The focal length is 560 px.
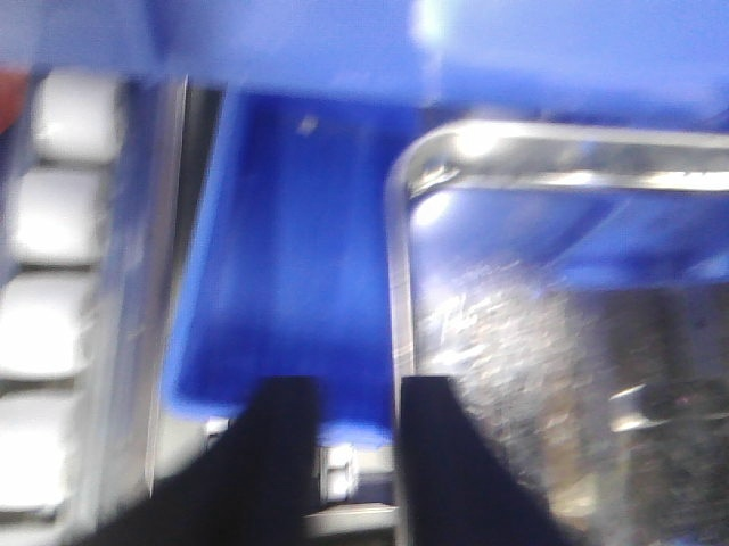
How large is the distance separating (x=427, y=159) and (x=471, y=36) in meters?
0.067

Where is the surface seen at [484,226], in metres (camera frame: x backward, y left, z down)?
(-0.334, -0.079, -0.012)

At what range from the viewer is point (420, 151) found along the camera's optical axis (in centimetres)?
26.7

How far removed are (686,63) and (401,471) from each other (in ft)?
0.712

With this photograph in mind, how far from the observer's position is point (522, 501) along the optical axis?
77 millimetres

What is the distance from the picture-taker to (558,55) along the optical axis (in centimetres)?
22.5

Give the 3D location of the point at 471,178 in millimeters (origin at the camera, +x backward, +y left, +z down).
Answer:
(-288, -61, -35)

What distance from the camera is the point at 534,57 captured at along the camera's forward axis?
0.225 meters

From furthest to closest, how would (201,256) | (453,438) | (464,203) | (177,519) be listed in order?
1. (201,256)
2. (464,203)
3. (453,438)
4. (177,519)

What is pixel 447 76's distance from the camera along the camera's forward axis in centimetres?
23.8

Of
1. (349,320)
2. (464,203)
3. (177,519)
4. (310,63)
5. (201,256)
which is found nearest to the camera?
(177,519)

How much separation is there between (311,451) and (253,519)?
0.060 feet

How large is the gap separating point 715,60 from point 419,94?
0.116m

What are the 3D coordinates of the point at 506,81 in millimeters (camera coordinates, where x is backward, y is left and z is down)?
(-236, -65, -69)

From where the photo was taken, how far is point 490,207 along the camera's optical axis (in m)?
0.315

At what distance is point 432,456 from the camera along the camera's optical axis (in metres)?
0.087

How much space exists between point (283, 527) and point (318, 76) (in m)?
0.190

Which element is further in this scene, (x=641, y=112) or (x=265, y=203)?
(x=265, y=203)

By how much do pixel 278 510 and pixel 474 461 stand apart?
0.030m

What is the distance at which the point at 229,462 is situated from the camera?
3.36 inches

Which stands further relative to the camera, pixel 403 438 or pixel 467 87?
pixel 467 87

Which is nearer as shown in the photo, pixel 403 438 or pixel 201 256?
pixel 403 438

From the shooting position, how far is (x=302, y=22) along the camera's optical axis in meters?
0.205
